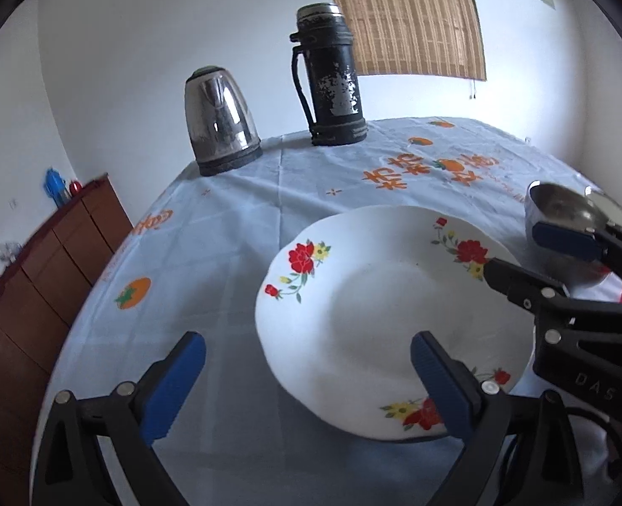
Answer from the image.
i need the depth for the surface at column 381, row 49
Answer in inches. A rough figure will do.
53 inches

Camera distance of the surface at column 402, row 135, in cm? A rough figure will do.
54 centimeters

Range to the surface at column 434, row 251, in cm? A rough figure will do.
19 centimeters

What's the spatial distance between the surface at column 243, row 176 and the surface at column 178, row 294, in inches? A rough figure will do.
12 inches

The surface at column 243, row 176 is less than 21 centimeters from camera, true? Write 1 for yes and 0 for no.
0

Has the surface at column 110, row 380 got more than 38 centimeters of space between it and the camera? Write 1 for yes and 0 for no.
0

